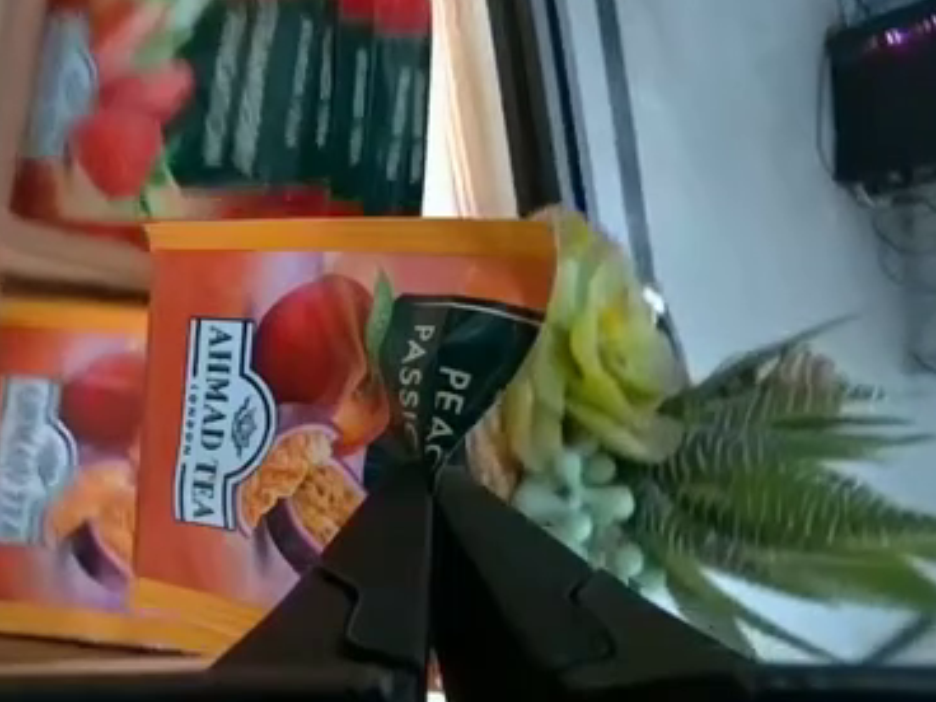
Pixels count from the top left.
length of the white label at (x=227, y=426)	1.2 inches
